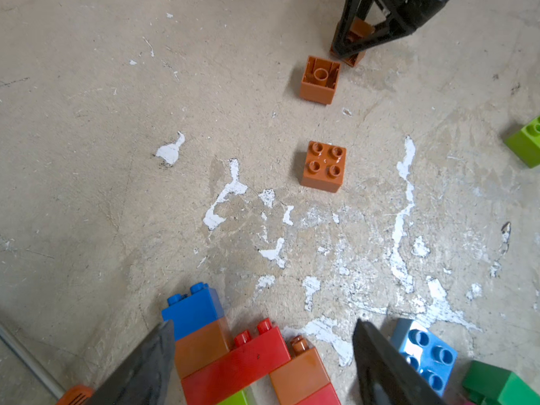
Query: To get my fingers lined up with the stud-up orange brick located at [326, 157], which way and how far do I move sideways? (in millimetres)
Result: Right 49 mm
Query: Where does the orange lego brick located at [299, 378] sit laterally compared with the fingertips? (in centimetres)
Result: Right 1.9 cm
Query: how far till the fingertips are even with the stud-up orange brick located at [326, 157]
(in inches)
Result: 5.7 in
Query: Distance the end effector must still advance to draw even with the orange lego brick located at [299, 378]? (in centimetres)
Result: 2.9 cm
